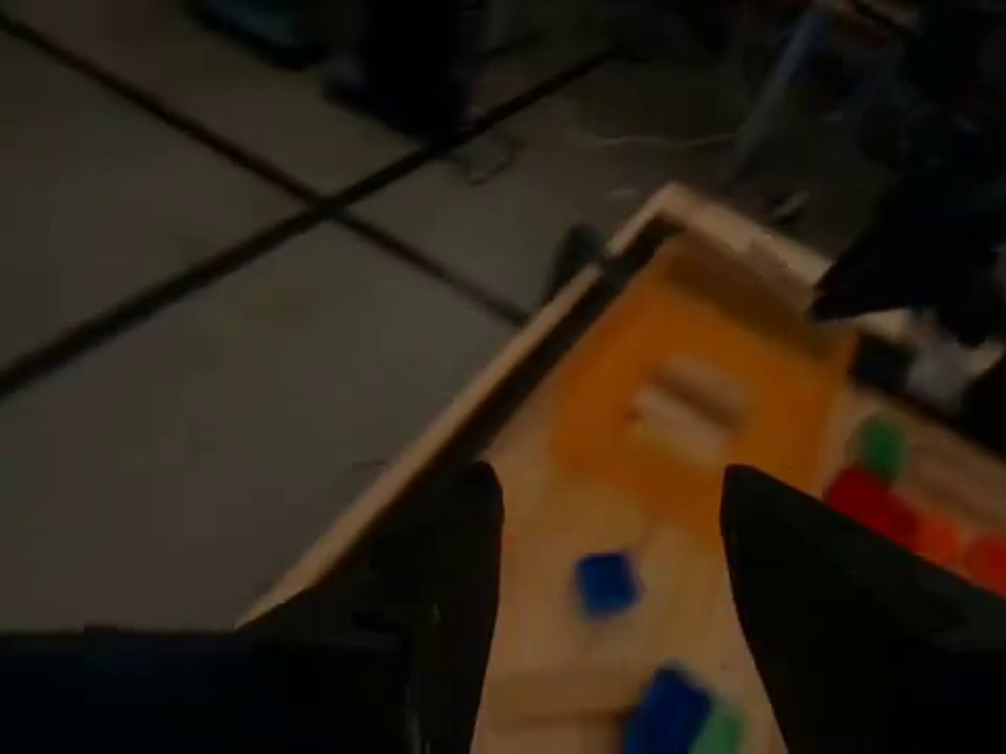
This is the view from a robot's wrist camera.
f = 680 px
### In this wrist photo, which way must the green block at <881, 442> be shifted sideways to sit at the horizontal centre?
Left.

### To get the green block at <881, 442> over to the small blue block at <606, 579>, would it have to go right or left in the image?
Left.

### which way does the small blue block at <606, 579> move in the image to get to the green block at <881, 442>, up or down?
Up.

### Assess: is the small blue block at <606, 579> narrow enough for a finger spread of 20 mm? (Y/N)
N.

